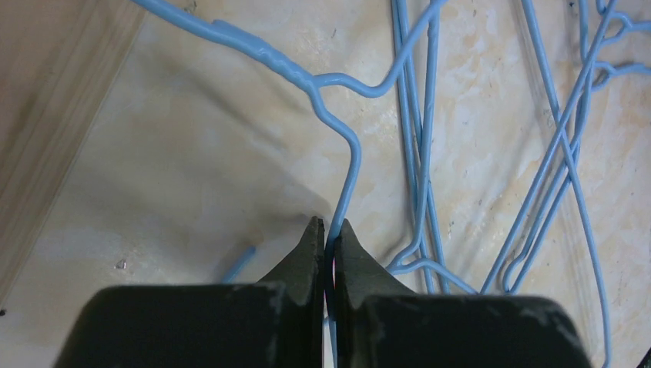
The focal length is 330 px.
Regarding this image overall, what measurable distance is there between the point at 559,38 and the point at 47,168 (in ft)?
0.814

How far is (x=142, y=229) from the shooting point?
129mm

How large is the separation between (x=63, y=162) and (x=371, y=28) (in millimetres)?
129

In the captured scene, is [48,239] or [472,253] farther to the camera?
[472,253]

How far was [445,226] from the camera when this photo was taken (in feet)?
0.596

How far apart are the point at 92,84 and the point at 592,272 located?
1.052 feet

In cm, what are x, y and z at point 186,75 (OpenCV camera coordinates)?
(-5.1, -4.0, 12.3)

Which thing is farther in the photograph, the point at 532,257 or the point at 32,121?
the point at 532,257

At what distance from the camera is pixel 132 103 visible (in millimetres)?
119

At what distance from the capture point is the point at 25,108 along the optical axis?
108 mm

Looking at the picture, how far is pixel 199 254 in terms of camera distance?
13.9 centimetres

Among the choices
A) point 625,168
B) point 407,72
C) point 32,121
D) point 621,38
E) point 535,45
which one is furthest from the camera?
point 625,168

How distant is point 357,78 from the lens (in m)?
0.146

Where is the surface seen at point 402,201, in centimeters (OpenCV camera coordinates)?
(3.9, 0.9, 16.8)

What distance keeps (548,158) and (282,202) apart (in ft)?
0.539

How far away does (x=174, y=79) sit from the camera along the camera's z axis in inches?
4.82

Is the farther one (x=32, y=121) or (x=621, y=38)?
(x=621, y=38)

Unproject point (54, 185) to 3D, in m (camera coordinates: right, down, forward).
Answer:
(-0.094, 0.000, 0.116)

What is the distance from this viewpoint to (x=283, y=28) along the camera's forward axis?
132 millimetres

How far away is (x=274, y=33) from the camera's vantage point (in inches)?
5.15

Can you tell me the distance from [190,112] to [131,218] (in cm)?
4.6

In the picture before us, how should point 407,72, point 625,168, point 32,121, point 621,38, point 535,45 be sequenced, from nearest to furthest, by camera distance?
1. point 32,121
2. point 407,72
3. point 535,45
4. point 621,38
5. point 625,168

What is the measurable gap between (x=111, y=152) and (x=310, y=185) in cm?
7.7
